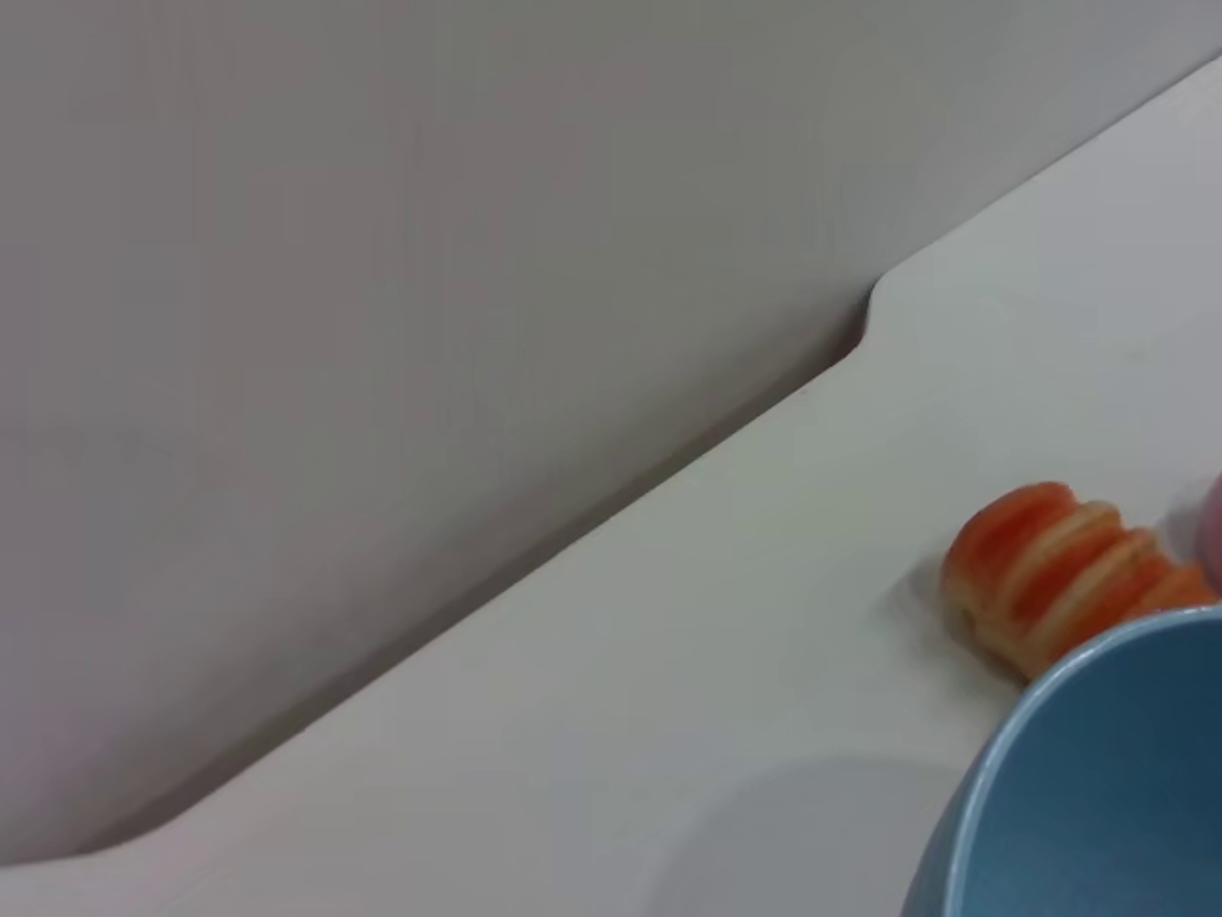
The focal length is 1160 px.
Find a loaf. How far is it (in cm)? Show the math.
Pixel: (1064, 570)
Edge pixels: (957, 613), (1150, 531)
Size in pixels = sqrt((1150 - 957)^2 + (613 - 531)^2) = 210 px
True size ≈ 5.9 cm
Depth = focal length * true size / size in pixels = 1160 * 5.9 / 210 = 32.6 cm
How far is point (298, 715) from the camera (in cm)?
37.1
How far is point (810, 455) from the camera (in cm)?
41.7
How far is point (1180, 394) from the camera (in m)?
0.446
